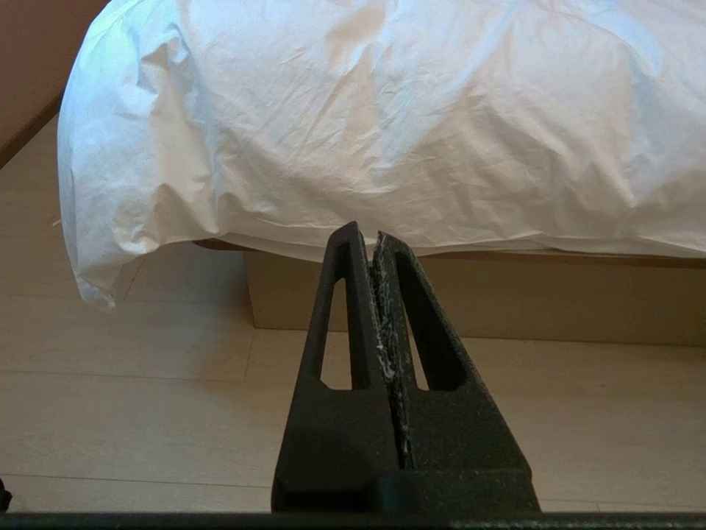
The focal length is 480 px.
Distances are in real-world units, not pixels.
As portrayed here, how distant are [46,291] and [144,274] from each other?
0.21 m

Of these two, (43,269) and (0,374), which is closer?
(0,374)

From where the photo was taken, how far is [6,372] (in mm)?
889

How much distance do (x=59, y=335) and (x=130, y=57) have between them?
634mm

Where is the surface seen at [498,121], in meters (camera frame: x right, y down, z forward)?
(0.171, -0.169, 0.570)

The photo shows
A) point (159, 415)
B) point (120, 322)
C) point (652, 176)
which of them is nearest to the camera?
point (652, 176)

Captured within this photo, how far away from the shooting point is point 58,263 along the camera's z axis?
110.4 cm

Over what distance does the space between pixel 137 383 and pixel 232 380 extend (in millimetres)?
178

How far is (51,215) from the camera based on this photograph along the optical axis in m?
1.23

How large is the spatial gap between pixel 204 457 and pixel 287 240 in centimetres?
41.1

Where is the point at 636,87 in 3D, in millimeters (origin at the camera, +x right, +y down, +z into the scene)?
(335, -210, 575)

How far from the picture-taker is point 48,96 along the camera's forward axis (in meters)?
1.60

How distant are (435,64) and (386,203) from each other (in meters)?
0.17

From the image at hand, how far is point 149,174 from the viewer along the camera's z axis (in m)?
0.57

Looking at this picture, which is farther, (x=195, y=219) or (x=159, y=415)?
(x=159, y=415)

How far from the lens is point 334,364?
91.1 cm

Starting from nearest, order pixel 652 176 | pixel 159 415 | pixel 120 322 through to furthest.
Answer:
pixel 652 176 < pixel 159 415 < pixel 120 322

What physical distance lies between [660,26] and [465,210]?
0.34 metres

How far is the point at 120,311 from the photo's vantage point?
100.9 cm

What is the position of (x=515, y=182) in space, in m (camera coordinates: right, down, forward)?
(0.202, -0.103, 0.604)

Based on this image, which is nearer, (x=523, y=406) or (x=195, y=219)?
(x=195, y=219)

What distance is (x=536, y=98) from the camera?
0.57 metres

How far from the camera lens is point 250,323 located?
1.00 meters
